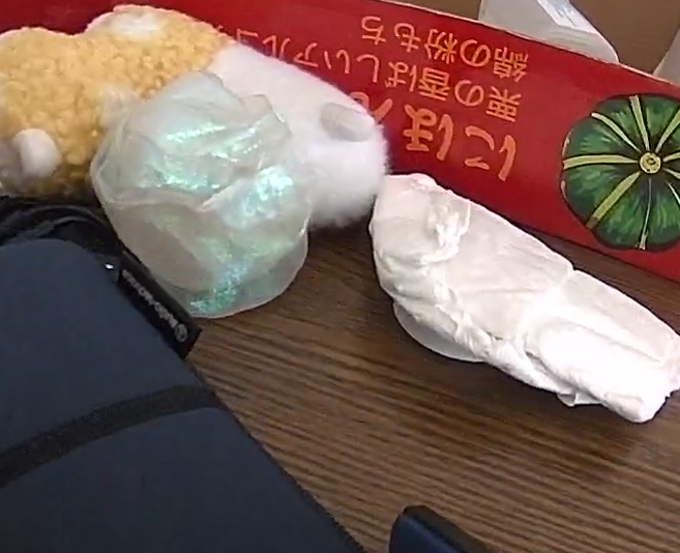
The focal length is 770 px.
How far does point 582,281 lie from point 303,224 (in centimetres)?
8.8

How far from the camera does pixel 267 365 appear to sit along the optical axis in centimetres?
20.2

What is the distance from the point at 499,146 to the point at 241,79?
0.305 ft

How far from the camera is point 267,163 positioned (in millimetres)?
194

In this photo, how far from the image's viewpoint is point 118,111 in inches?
8.37

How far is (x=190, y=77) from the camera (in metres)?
0.20

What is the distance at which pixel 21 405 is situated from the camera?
0.13 meters

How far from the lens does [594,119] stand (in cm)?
24.9

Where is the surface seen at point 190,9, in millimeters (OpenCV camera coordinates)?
(-52, -101, 276)

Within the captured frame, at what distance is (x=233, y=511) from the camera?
116 mm

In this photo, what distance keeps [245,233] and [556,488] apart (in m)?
0.10

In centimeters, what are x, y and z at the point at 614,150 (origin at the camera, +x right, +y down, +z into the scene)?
(9.6, -4.3, 25.1)

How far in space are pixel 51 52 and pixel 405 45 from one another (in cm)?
11.8

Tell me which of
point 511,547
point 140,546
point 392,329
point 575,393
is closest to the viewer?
point 140,546

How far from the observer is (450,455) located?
0.19 metres

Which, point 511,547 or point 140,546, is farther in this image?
point 511,547

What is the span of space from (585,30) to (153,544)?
25.8 cm

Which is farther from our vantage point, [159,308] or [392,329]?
[392,329]

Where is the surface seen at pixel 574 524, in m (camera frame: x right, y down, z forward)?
(0.059, 0.057, 0.174)

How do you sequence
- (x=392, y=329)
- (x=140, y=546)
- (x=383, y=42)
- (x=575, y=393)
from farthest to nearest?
1. (x=383, y=42)
2. (x=392, y=329)
3. (x=575, y=393)
4. (x=140, y=546)

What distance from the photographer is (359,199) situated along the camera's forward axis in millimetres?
237

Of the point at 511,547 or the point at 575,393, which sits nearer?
the point at 511,547

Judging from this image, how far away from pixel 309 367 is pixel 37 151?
0.310ft
